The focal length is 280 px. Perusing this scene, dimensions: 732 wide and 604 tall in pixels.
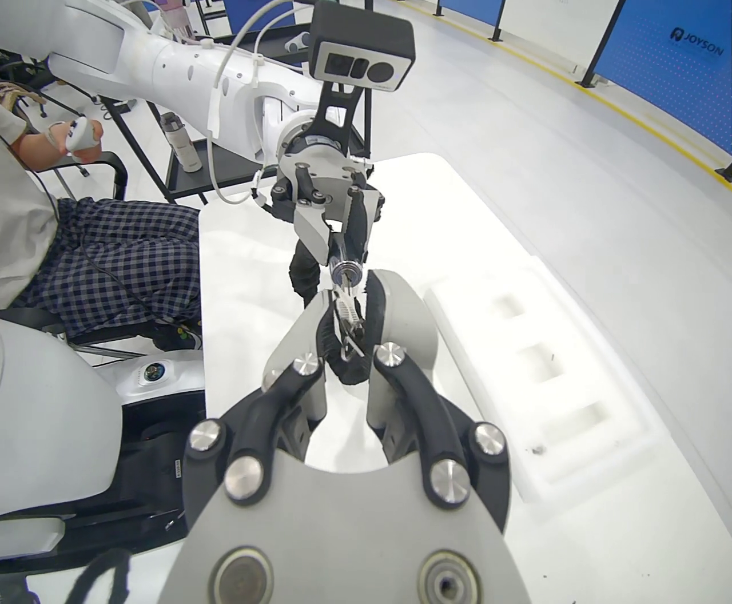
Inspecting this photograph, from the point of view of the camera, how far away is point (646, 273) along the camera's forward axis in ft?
3.806

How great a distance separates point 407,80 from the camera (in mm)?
2358

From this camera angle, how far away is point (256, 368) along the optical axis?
0.408 m

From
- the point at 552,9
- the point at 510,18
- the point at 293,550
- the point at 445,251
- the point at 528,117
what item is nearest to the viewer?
the point at 293,550

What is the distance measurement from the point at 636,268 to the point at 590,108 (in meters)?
1.684

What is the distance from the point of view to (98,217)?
0.652 meters

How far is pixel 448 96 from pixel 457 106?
187 mm

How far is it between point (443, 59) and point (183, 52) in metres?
3.259

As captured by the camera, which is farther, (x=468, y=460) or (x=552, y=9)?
(x=552, y=9)

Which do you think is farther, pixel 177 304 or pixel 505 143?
pixel 505 143

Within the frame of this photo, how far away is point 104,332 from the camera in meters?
0.595

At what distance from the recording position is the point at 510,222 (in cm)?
135.7

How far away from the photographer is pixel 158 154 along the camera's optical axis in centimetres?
182.7

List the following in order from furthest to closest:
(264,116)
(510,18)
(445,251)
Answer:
(510,18) > (445,251) > (264,116)

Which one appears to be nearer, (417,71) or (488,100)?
(488,100)

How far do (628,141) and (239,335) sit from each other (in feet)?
8.907

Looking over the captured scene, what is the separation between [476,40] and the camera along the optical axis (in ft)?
9.758

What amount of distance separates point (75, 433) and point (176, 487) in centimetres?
43.7

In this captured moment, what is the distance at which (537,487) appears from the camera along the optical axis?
0.915ft

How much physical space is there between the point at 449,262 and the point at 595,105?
9.104 ft

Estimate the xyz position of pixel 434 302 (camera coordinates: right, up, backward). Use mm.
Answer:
(123, -23, -430)

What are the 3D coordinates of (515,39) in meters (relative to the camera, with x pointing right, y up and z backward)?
(1.791, 2.762, -2.808)

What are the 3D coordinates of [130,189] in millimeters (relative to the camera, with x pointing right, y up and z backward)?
(-1418, 618, -1662)
